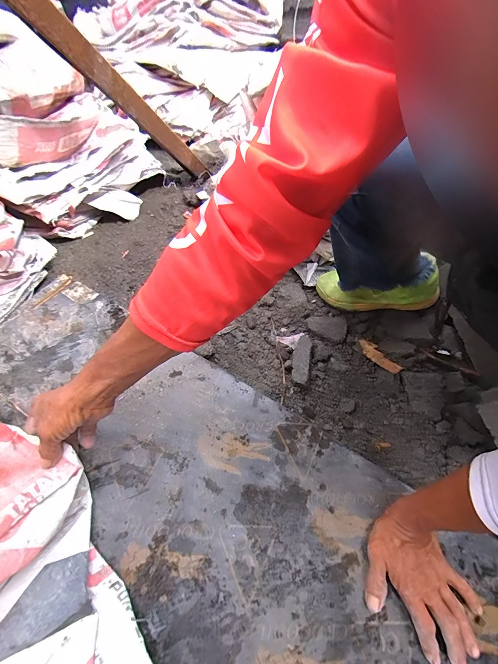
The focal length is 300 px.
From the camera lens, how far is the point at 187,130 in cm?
105.5

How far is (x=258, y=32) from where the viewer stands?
1105 mm

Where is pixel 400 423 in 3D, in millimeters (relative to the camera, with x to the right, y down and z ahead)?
(280, 169, 549)

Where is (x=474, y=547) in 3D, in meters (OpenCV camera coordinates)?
(0.328, 0.314, 0.432)

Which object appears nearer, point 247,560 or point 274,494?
point 247,560

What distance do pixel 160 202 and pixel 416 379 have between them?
0.810m

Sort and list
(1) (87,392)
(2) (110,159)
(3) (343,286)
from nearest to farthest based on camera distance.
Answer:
(1) (87,392) → (3) (343,286) → (2) (110,159)

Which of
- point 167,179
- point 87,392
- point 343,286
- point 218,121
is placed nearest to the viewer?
point 87,392

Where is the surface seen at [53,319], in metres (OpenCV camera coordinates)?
(-0.360, -0.023, 0.547)

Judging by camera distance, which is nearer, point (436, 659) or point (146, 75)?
point (436, 659)

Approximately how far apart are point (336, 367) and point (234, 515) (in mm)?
336

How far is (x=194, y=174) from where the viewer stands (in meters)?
0.950

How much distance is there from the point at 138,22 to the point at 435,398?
4.718 feet

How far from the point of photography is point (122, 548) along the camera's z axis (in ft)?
1.269

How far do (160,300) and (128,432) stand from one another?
28.5 cm

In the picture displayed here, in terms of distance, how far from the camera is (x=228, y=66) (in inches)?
41.68

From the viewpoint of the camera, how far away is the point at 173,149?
32.30 inches

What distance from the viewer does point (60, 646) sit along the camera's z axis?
31.3 cm

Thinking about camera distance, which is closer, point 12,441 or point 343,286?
point 12,441

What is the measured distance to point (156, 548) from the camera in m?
0.392

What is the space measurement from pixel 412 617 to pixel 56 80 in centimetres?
117.0

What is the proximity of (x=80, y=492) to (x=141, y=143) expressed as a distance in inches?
38.70

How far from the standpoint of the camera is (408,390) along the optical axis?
22.94 inches
